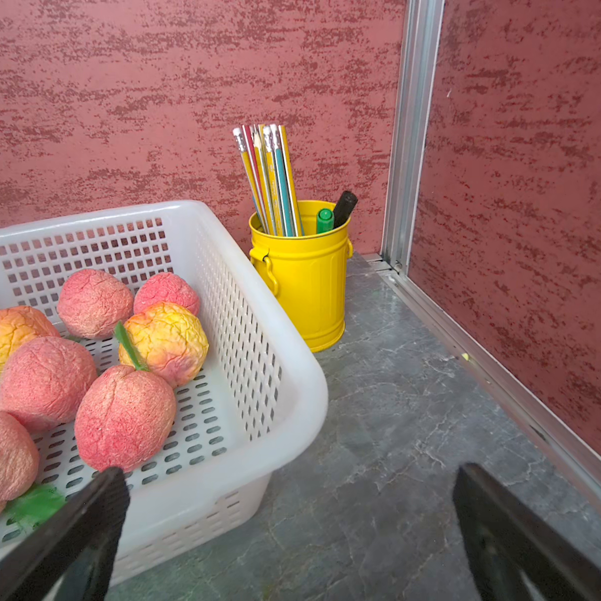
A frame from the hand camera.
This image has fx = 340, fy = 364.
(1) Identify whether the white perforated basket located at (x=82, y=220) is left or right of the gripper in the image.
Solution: left
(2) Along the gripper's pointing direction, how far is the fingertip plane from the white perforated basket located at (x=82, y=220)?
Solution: 285 millimetres
